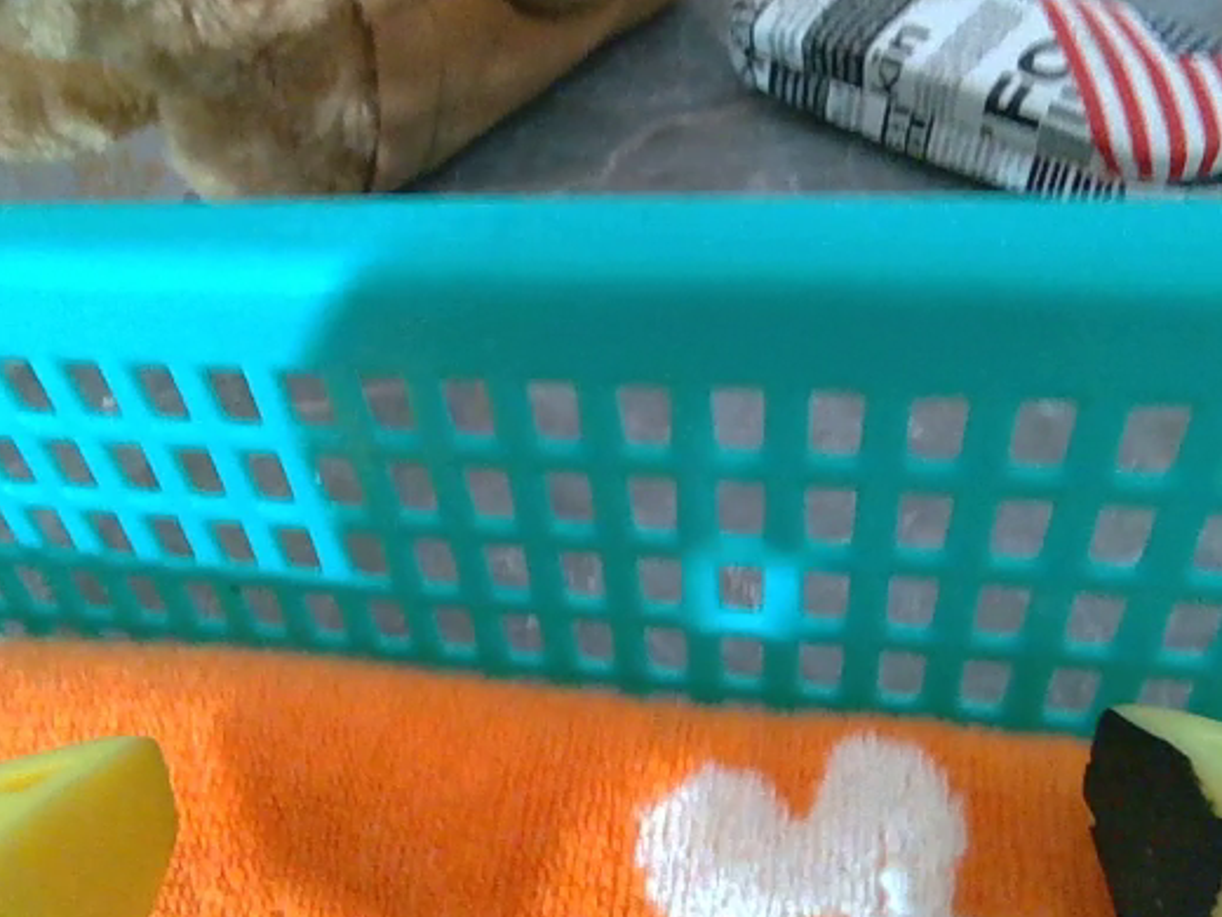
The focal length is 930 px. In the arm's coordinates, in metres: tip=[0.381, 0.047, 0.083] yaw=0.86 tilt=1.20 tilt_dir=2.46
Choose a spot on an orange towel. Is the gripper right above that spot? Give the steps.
Orange towel: at (414, 840)
Spot straight below the gripper: (639, 817)
Offset right in the picture ≈ -0.026 m
Offset up in the picture ≈ -0.002 m
Picture right, in the arm's axes = (cos(yaw), sin(yaw)) = (cos(0.86), sin(0.86)) = (0.652, 0.758)
Picture up, in the arm's axes = (-sin(yaw), cos(yaw)) = (-0.758, 0.652)
Move = offset right · picture right + offset up · picture up = -0.026 · (0.652, 0.758) + (-0.002) · (-0.758, 0.652) = (-0.015, -0.021) m
Target = tip + move = (0.381, 0.047) + (-0.015, -0.021) = (0.366, 0.026) m
Distance to move = √((-0.015)² + (-0.021)²) = 0.026 m
Lined up (within 0.02 m)? 0.026 ≥ 0.02, so no
